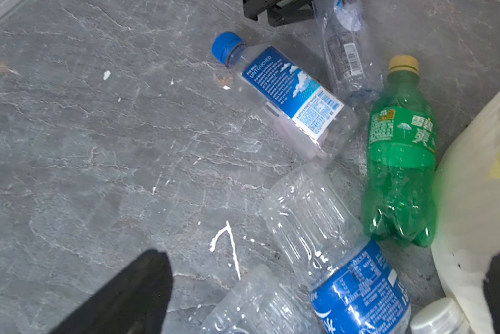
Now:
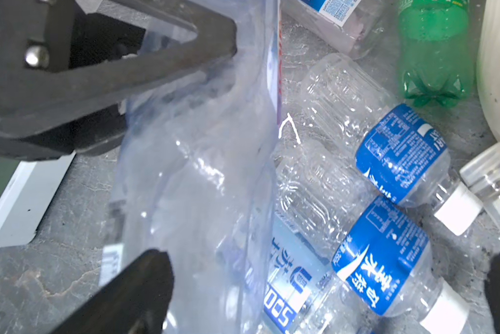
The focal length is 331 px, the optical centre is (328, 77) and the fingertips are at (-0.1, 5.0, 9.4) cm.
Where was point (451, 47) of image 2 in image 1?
[424, 198]
